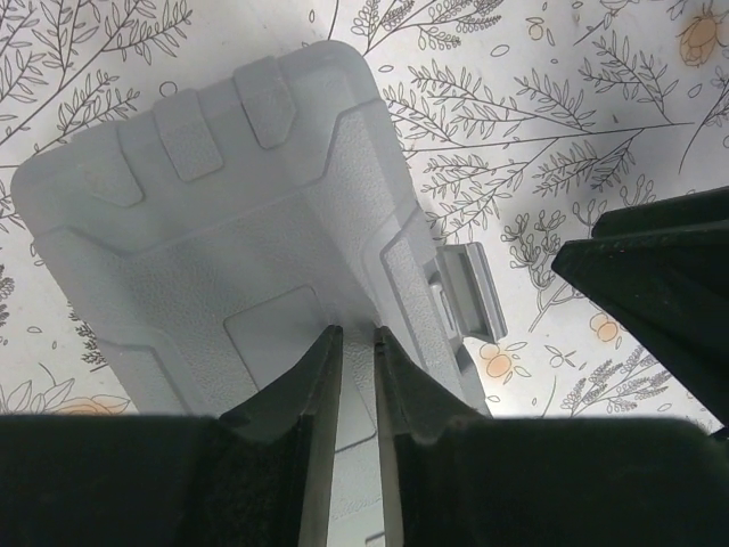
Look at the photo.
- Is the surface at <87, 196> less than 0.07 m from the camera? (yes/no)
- no
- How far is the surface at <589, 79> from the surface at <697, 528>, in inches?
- 7.8 in
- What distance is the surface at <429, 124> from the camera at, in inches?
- 7.1 in
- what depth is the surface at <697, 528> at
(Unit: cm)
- 3.0 cm
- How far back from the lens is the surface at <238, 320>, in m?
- 0.143 m
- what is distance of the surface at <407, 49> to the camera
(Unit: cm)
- 17.3 cm
